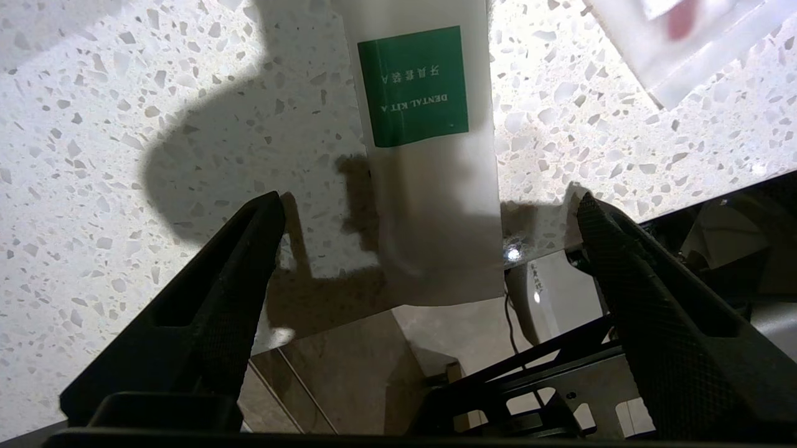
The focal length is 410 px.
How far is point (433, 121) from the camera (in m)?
0.12
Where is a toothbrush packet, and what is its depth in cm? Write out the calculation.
Location: (429, 155)
Endpoints: (368, 154), (494, 146)
Apparent span = √((494 - 368)² + (154 - 146)²) = 126 px
True span ≈ 3.9 cm
Distance = focal length × true span / apparent span = 410 × 3.9 / 126 = 12.7 cm
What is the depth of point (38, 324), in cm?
15.9
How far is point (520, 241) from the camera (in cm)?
14.0
